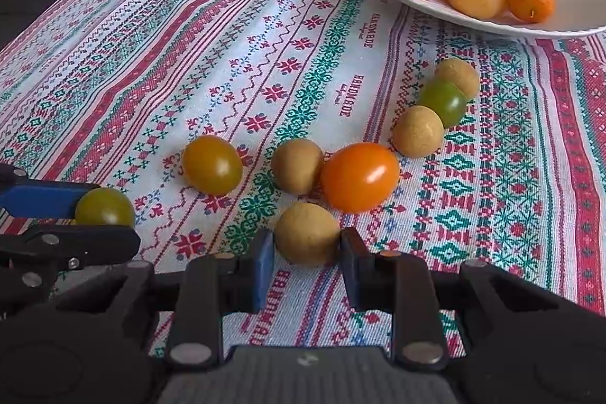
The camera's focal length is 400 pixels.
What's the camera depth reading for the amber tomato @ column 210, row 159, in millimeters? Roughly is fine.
186 mm
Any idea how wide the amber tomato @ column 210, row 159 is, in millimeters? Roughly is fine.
31 mm
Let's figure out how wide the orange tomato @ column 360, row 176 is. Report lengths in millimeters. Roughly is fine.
35 mm
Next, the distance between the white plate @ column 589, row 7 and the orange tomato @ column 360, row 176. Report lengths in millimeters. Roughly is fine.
239 mm
